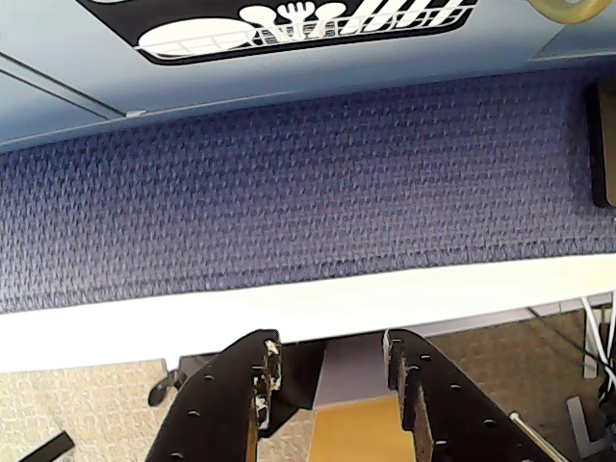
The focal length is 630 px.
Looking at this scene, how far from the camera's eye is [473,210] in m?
0.248

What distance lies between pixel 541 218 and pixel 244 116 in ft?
0.406

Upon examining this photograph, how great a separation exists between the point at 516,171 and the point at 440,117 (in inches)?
1.45

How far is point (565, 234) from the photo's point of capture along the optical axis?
24.9 centimetres

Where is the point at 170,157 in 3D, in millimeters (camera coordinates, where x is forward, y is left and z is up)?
(249, 63, 28)

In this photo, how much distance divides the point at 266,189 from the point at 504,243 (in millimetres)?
97

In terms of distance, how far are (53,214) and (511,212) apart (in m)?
0.186

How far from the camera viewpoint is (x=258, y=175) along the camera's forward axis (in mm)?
248

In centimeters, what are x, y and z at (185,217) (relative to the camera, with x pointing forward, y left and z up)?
(25.1, 5.8, 0.4)

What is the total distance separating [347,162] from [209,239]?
0.063 m

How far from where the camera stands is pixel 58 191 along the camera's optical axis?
0.830 ft

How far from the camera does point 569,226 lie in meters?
0.248

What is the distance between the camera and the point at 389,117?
0.245m

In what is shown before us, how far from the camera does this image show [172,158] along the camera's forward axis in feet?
0.815

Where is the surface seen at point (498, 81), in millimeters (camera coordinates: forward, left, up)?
(242, -65, 57)

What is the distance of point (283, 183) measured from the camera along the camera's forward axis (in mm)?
248

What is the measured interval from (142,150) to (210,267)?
54mm

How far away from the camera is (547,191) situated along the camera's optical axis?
0.808ft
